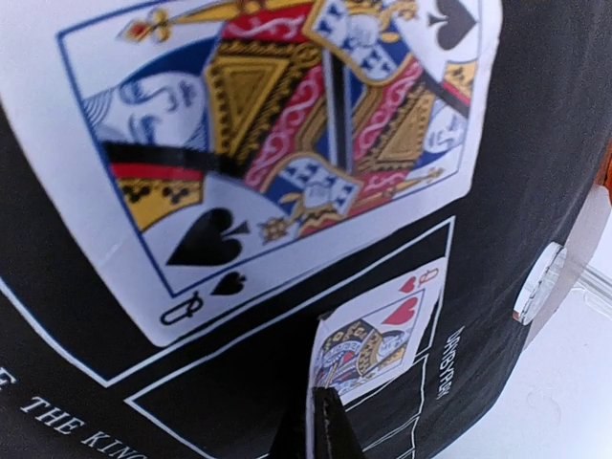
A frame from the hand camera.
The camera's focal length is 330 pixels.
Between point column 486, row 399 and point column 221, row 119, the more distant from the lens is point column 486, row 399.
Going straight from point column 486, row 399 to point column 379, row 191 covers 30.4 cm.
The nearer to the camera, of point column 240, row 125 and point column 524, row 415, is point column 240, row 125.
Along the camera's viewing axis, point column 448, row 321 is 12.0 cm out.
The camera is separated from point column 379, row 191 by 6.2 cm.
The distance between the lens and point column 348, row 443 is 6.0 cm.
Point column 524, row 415 and point column 240, row 125 are 51.9 cm apart.
